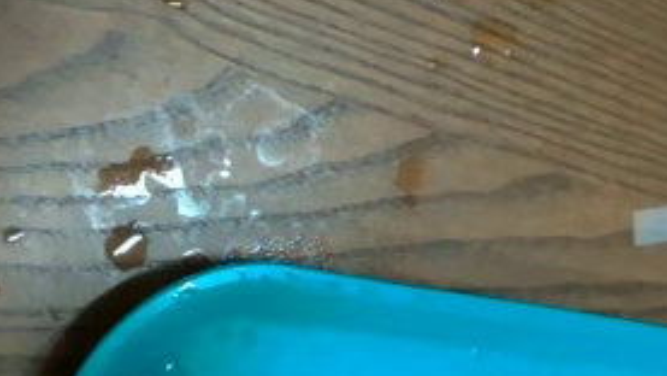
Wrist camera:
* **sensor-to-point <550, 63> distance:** 250 mm
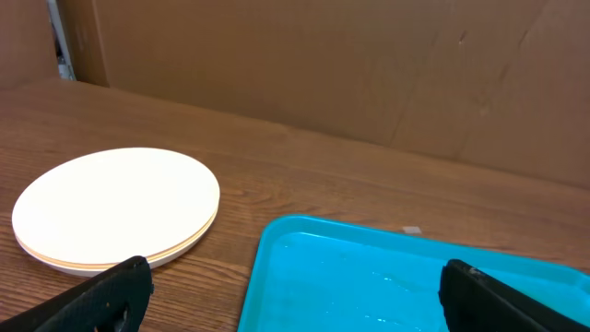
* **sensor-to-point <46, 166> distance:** 373 mm
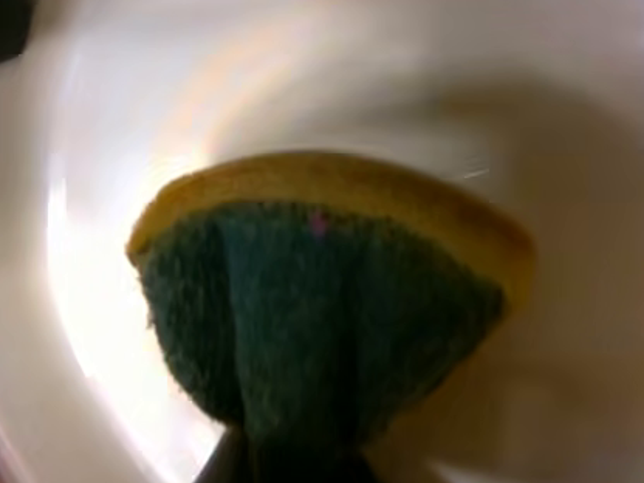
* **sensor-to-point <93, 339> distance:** 106 mm
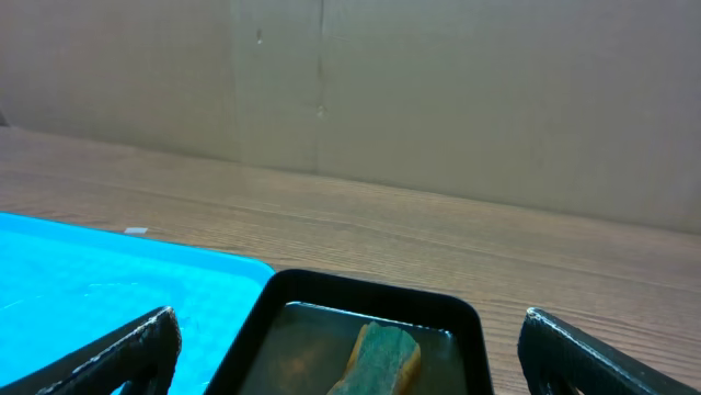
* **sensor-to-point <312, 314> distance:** 337 mm
